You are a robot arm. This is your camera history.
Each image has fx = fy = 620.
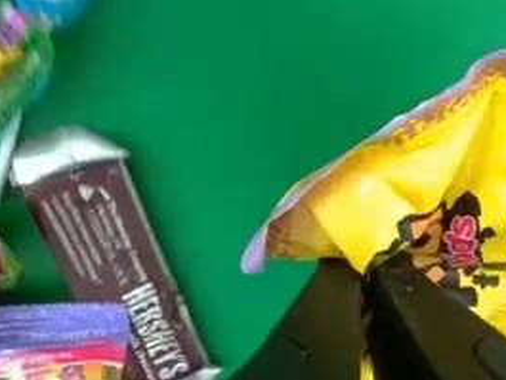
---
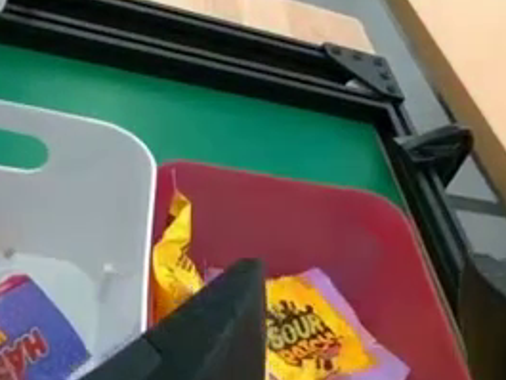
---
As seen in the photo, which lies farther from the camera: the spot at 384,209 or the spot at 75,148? The spot at 384,209.
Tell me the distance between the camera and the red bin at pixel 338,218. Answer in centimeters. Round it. 31 centimetres.
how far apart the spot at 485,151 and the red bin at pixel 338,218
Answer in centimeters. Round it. 25 centimetres.
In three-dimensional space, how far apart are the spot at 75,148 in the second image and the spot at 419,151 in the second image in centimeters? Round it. 27 centimetres.
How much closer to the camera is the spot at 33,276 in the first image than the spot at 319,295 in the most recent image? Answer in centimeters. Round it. 13 centimetres.
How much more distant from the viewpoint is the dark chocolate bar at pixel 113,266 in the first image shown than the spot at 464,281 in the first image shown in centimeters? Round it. 6 centimetres.
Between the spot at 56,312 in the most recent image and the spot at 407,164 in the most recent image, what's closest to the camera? The spot at 56,312 in the most recent image.
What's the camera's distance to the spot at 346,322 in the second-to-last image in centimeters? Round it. 8 centimetres.
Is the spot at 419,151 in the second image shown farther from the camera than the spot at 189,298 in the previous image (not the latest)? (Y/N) Y.
